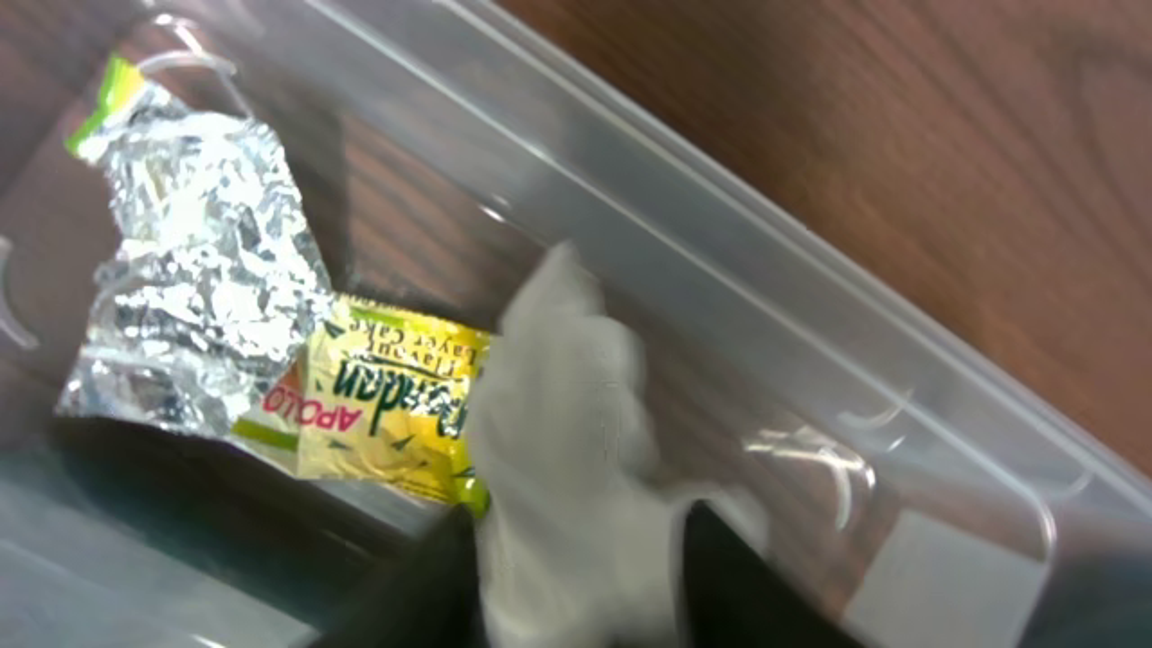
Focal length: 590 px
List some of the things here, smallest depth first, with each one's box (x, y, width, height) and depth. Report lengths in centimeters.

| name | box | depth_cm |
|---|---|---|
| yellow silver snack wrapper | [58, 58, 275, 379] | 16.0 |
| yellow silver snack wrapper | [234, 295, 256, 216] | 17.6 |
| white square piece | [842, 511, 206, 137] | 18.6 |
| clear plastic container | [0, 0, 1152, 648] | 21.1 |

